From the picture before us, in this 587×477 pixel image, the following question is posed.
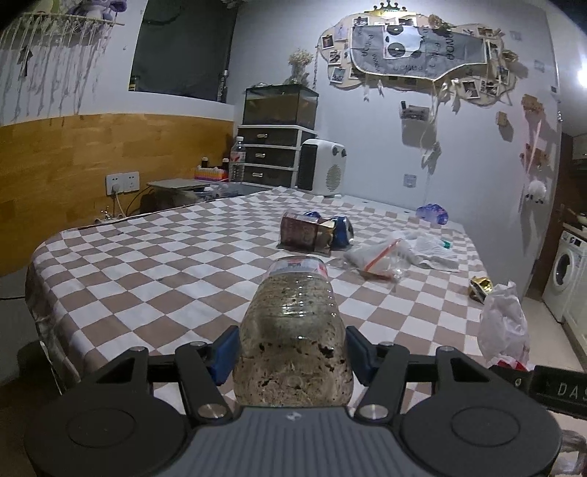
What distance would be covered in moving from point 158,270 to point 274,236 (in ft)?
0.833

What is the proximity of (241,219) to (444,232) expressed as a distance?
23.93 inches

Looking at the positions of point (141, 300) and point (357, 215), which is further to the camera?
point (357, 215)

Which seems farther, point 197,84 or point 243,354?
point 197,84

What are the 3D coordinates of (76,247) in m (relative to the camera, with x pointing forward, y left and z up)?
(0.386, 0.397, 0.038)

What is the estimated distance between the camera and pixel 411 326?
29.0 centimetres

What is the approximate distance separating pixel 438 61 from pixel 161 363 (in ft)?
4.498

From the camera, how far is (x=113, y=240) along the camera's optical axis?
44.1 centimetres

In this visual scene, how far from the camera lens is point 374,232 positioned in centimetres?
65.9

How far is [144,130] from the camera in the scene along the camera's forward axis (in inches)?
39.77

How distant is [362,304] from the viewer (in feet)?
1.078

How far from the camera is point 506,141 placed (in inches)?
31.64

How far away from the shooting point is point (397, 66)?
91.6 centimetres

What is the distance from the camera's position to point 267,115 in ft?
3.708

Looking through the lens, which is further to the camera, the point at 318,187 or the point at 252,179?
the point at 252,179

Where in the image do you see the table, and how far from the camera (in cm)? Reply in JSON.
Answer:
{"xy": [146, 263], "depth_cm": 36.4}

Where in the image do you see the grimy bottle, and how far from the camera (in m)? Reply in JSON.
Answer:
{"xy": [294, 330], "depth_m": 0.118}

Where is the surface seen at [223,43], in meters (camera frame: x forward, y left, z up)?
(1.234, 0.431, 1.395)

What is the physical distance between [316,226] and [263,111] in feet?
3.120
